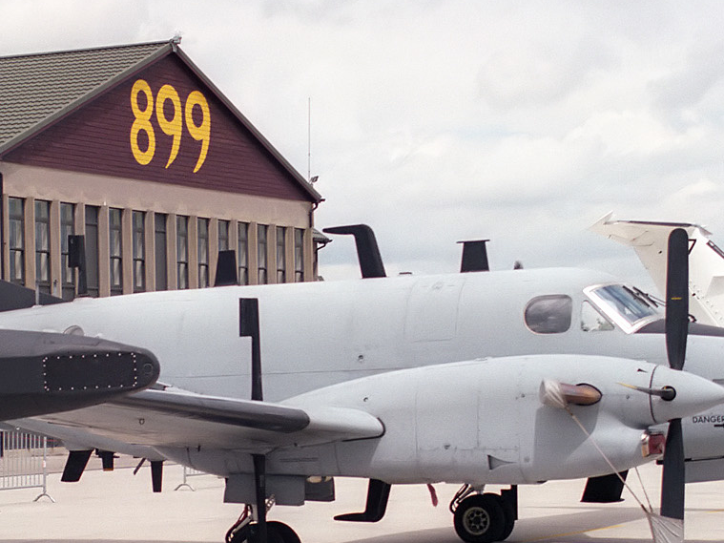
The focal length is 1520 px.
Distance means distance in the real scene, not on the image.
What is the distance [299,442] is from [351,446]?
0.51 meters

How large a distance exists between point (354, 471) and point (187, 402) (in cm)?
220

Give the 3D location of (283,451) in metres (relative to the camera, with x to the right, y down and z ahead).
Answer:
(-0.77, 1.78, 14.97)

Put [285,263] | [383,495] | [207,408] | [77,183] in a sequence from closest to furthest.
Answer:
[207,408] < [383,495] < [77,183] < [285,263]

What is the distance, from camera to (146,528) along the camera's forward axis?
68.8ft

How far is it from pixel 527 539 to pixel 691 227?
19704 mm

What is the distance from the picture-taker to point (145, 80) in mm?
49527

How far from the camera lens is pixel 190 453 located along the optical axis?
49.5 feet

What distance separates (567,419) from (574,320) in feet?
5.80

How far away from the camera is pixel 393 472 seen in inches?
576

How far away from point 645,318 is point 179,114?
1457 inches

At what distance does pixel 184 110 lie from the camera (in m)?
51.5

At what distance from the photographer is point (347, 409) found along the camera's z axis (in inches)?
587

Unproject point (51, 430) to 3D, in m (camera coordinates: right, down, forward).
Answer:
(-3.30, 1.69, 15.94)

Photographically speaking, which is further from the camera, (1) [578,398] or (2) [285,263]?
(2) [285,263]

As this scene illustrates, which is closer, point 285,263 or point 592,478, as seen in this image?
point 592,478

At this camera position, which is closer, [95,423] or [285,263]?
[95,423]

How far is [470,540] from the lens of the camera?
1812cm

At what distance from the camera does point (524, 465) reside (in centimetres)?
1412

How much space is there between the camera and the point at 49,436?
16.0m

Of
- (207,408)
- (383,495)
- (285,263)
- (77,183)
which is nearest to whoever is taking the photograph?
(207,408)

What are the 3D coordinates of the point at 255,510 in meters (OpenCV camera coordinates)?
(-1.05, 2.36, 14.95)

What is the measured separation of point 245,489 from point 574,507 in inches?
389
